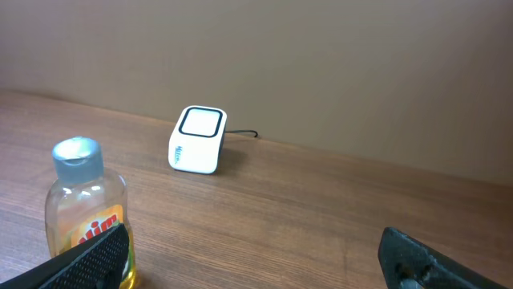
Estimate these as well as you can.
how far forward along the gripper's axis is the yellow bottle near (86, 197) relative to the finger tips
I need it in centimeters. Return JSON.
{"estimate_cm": 8.9}

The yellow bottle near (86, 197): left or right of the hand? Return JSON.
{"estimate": "left"}

